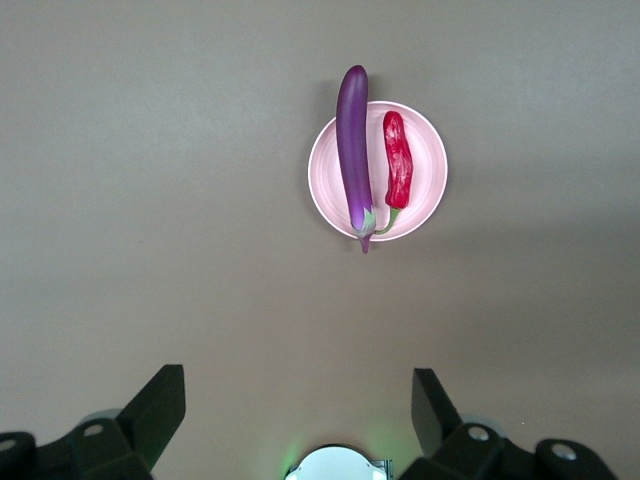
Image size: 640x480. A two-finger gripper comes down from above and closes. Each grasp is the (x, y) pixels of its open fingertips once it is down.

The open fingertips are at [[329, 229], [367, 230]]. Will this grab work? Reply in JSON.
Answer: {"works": false, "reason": "finger_hits_object"}

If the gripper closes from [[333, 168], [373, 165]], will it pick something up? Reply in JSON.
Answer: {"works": true}

